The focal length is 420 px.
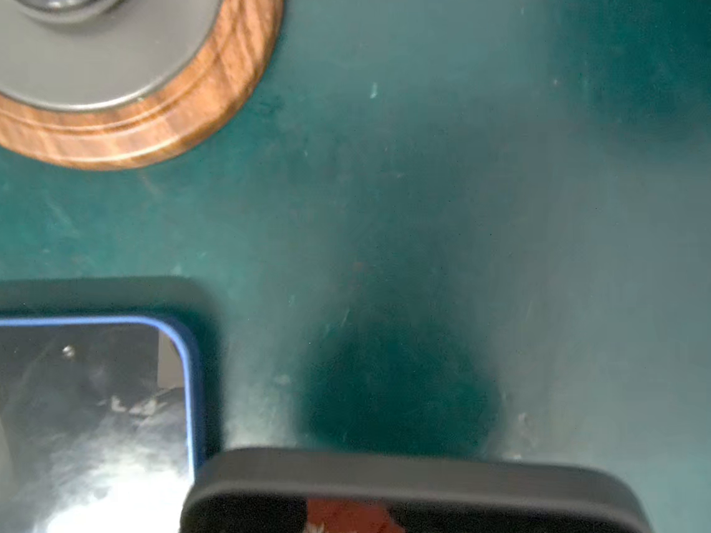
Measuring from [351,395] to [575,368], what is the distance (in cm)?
6.5

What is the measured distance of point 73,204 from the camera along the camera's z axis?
0.120 metres

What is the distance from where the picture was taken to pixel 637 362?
0.115 metres

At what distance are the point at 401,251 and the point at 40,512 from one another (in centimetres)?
11.0

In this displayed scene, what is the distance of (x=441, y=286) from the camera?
117 millimetres

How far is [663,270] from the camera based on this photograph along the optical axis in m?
0.113

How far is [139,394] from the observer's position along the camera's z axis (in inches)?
4.39

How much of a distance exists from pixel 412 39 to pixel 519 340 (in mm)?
84

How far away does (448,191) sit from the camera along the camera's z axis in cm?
11.6

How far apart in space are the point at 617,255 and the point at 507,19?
0.070m

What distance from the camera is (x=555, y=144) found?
0.113 metres

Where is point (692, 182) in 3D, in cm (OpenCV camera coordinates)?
(9.8, -2.3, 11.2)

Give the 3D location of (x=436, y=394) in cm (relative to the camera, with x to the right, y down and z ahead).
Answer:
(2.4, 3.4, 11.8)

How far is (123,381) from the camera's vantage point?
0.366 ft

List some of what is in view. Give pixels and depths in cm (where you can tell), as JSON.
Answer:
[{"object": "wood-rimmed phone stand", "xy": [75, 26], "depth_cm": 10.8}, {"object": "blue-cased phone", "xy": [42, 454], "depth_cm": 11.4}, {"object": "black case", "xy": [410, 480]}]
